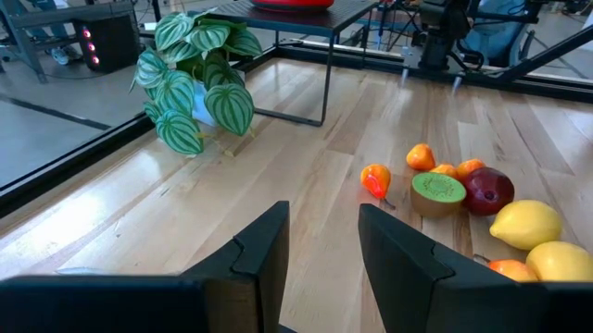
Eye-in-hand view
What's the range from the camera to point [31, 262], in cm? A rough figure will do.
Approximately 24 cm
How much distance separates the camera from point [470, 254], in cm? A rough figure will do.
Approximately 26 cm
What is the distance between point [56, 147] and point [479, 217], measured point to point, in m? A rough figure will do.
Approximately 2.38 m
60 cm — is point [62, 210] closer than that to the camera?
Yes
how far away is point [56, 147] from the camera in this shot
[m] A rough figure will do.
Approximately 1.92 m
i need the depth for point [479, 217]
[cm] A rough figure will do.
Approximately 30 cm
